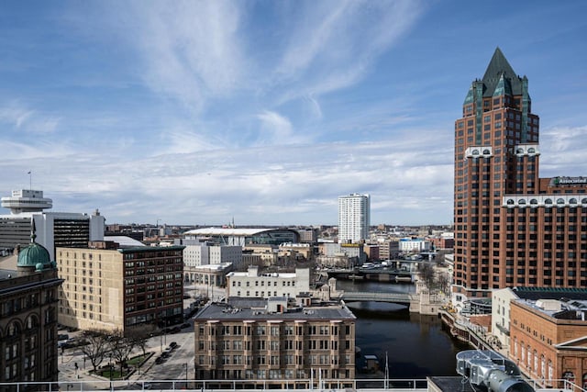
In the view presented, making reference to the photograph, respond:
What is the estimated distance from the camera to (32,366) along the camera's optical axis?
162 feet

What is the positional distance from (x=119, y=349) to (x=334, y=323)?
41.0 meters

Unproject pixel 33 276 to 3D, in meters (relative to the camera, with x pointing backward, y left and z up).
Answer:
(-51.22, 32.06, -9.95)

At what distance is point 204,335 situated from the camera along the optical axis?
66.0 meters

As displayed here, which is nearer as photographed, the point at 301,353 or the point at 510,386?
the point at 510,386

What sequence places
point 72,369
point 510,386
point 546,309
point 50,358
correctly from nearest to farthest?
point 510,386
point 50,358
point 546,309
point 72,369

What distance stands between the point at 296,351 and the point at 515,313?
39371 mm

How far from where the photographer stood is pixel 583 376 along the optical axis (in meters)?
53.4

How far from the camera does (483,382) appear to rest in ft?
64.6

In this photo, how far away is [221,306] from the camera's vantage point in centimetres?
7494

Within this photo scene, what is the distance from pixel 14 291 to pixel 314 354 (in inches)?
1662

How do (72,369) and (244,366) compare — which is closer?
(244,366)

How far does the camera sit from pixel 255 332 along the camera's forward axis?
6600cm

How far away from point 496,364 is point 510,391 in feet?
8.16

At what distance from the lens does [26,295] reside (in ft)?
162

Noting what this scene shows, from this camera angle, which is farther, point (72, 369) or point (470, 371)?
point (72, 369)

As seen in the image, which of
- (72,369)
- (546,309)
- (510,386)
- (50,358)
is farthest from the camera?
(72,369)

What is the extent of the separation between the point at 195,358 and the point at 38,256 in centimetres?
2781

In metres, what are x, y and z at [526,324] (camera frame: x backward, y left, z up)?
(-66.81, -37.54, -20.65)

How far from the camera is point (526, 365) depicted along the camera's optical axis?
219ft

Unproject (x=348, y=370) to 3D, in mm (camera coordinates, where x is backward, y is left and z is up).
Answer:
(-66062, -8824, -27712)

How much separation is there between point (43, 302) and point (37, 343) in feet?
16.4

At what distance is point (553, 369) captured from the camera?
182 feet
